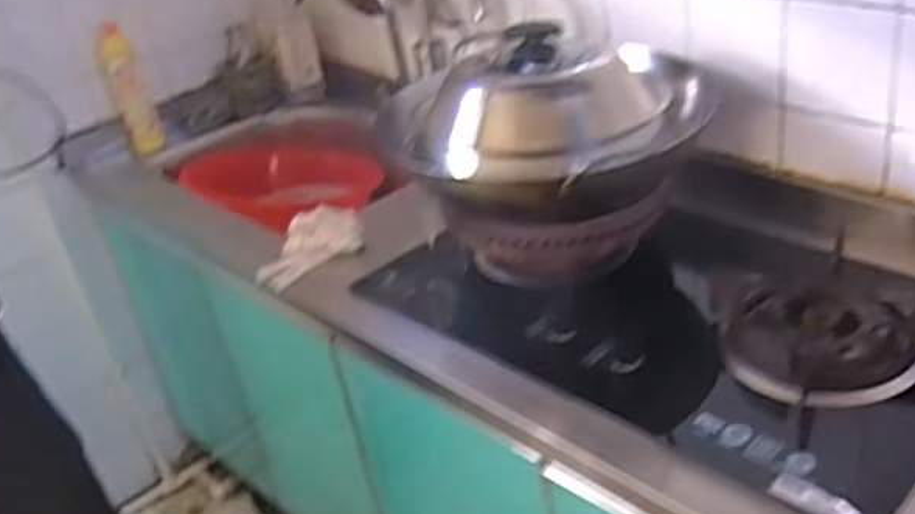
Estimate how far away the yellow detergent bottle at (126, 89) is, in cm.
176.3
